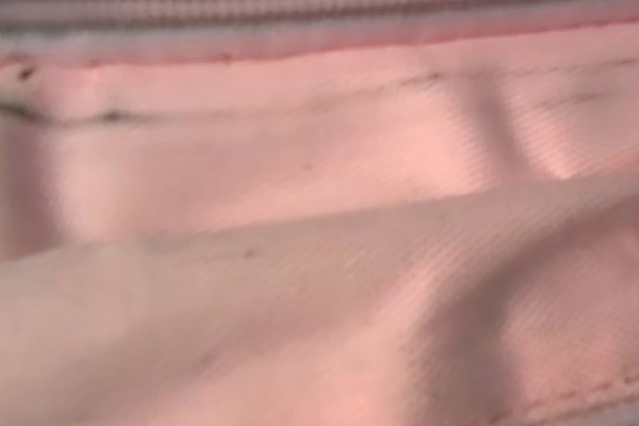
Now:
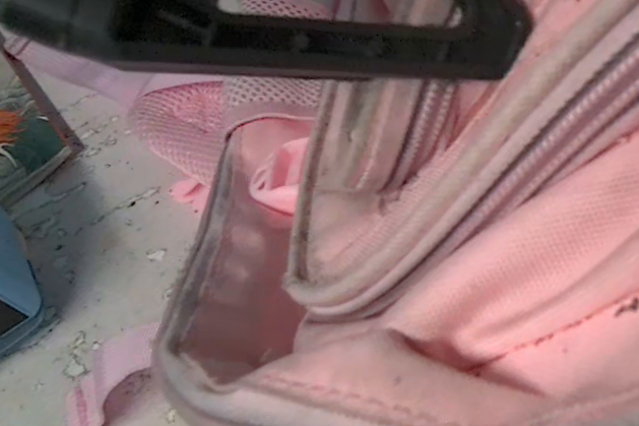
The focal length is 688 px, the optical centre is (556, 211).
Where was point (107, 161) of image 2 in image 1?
hidden
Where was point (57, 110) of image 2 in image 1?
hidden
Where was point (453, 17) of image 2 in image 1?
moved
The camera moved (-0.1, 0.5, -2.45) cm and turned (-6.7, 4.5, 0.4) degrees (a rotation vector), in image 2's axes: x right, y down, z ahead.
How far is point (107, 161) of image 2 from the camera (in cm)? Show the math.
Same point in image 1: hidden, so can't triangulate
Depth ≈ 36.4 cm
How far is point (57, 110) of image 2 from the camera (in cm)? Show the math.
Same point in image 1: hidden, so can't triangulate
Depth ≈ 38.3 cm
